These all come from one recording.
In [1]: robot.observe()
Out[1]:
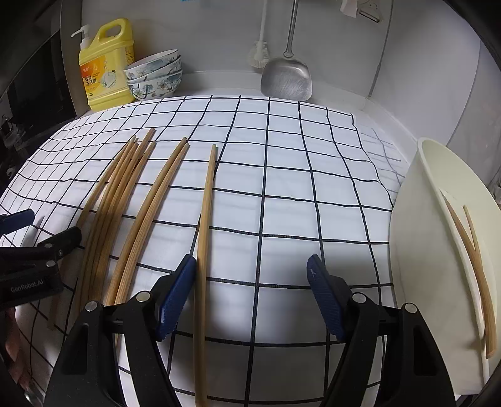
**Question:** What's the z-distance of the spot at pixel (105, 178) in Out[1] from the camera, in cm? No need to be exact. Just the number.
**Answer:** 17

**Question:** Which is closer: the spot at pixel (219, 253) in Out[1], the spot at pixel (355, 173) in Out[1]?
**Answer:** spot at pixel (219, 253) in Out[1]

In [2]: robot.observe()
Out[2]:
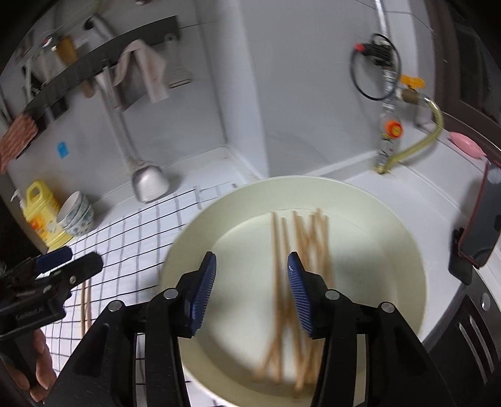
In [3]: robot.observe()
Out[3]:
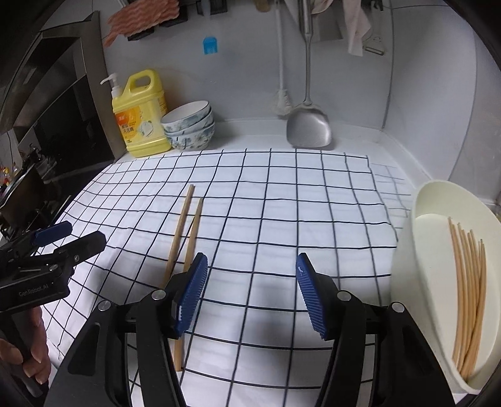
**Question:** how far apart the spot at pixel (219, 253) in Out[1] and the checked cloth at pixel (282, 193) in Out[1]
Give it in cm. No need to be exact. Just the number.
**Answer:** 8

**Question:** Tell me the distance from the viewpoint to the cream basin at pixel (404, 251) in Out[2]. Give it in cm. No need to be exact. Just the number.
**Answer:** 17

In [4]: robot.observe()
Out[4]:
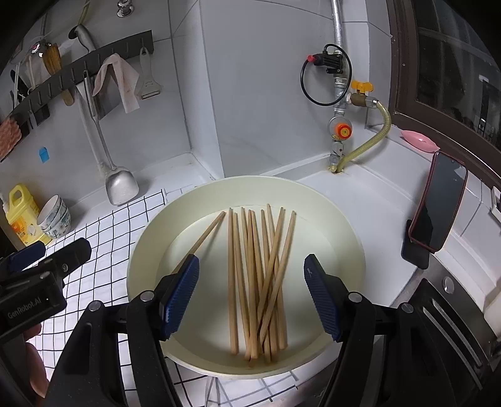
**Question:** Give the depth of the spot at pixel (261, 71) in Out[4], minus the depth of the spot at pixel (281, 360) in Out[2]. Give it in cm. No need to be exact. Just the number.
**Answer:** 11

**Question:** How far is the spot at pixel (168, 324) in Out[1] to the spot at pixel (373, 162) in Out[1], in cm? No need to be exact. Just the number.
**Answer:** 28

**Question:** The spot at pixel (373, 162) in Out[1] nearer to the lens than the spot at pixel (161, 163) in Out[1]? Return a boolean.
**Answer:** False

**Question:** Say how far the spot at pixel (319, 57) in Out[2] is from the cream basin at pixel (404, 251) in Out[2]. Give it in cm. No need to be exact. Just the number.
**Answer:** 30

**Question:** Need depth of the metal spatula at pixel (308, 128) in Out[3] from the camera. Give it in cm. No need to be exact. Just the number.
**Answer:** 34

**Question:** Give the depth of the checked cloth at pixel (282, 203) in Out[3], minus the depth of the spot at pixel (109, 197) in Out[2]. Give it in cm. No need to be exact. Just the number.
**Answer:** -19

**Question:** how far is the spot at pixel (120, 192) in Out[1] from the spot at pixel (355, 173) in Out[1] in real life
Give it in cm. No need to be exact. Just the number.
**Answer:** 25

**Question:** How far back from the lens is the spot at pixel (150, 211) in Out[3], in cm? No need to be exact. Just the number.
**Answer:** 28

